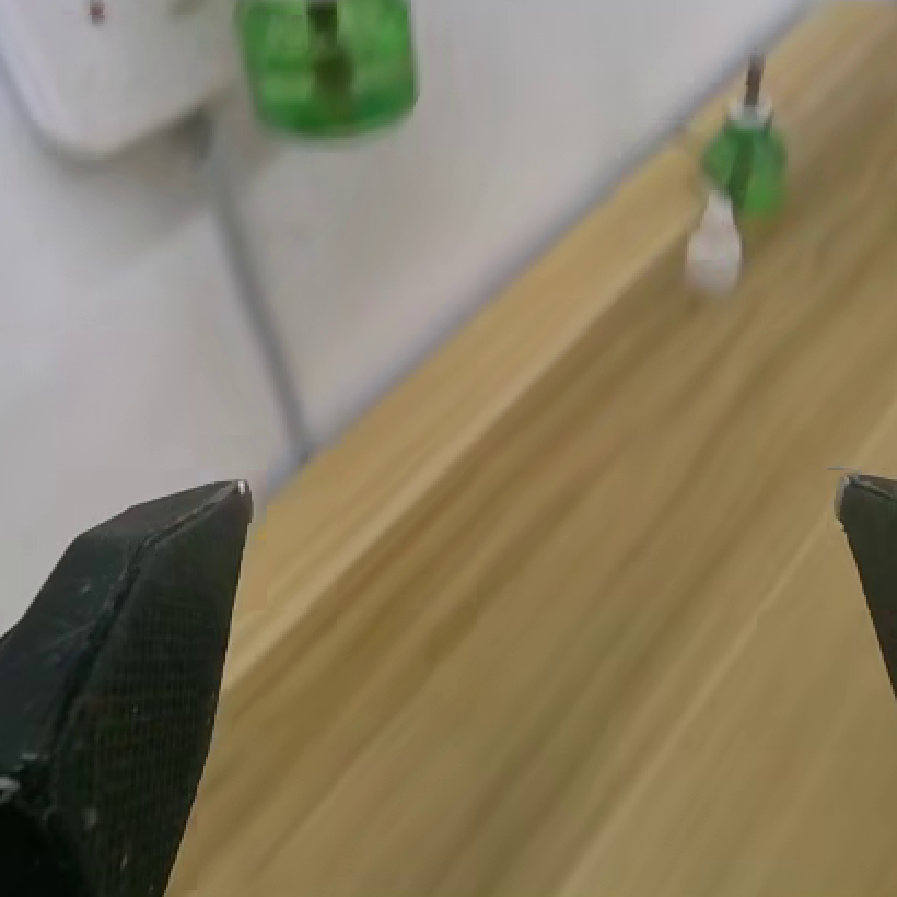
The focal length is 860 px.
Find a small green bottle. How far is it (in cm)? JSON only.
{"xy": [324, 95], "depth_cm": 21.5}
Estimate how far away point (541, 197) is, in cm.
44.7
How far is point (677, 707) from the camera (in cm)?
30.7
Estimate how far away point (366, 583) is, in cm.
36.0
